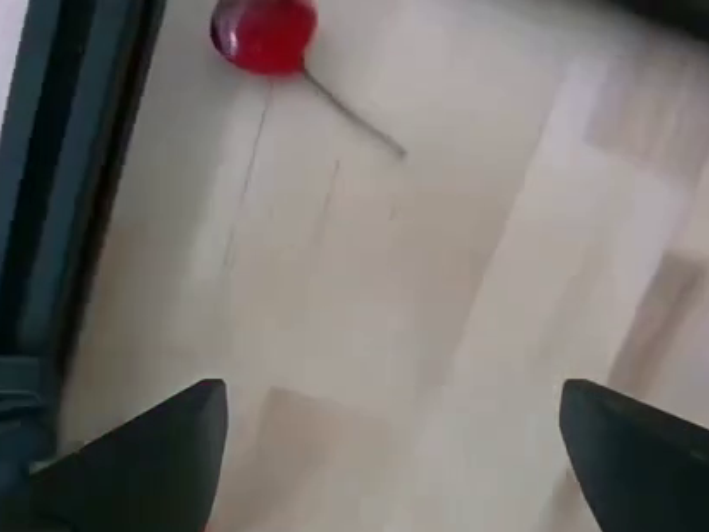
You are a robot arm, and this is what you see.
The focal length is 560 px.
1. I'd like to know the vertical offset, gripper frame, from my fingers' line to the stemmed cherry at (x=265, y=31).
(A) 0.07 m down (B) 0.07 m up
(B)
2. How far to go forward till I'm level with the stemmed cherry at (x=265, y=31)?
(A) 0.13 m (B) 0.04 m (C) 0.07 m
(B)
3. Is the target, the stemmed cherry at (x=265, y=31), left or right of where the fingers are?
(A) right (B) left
(B)
